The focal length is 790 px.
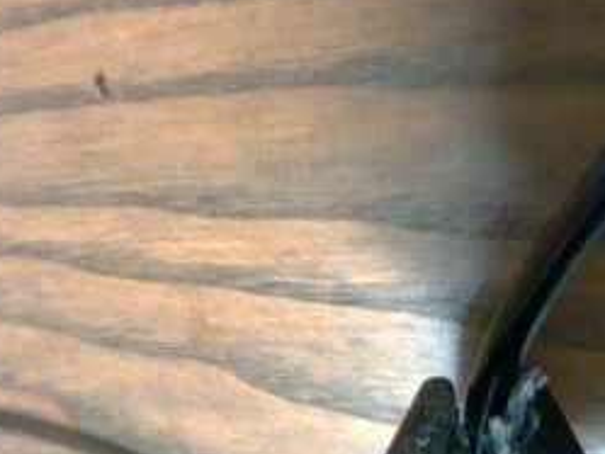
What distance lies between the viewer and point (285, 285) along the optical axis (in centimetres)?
11.3

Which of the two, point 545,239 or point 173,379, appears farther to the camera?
point 173,379

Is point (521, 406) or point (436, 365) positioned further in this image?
point (436, 365)

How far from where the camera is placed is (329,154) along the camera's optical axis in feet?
0.332

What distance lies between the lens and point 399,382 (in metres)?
0.108

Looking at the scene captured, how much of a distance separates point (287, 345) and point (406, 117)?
1.60 inches

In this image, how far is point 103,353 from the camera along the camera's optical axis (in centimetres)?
14.1

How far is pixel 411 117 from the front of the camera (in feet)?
0.305

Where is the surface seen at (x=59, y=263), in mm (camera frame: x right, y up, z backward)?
(-38, -6, -139)

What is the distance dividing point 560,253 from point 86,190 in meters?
0.075

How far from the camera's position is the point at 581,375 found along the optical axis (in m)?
0.092

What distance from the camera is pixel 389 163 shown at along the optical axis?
0.097m

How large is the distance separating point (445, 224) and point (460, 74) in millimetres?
19

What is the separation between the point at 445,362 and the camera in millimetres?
103

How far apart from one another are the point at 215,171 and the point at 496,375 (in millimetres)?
48

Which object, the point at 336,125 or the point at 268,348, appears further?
the point at 268,348

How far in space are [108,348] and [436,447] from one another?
78 millimetres

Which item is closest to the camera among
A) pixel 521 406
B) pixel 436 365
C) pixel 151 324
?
pixel 521 406

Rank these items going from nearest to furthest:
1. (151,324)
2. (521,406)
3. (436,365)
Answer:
(521,406), (436,365), (151,324)

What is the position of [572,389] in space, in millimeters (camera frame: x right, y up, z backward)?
(33, -20, -93)

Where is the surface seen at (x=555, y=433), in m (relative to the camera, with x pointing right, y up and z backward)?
(0.025, -0.021, -0.077)

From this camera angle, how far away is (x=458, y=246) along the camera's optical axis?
96 mm

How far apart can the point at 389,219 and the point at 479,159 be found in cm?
1.5
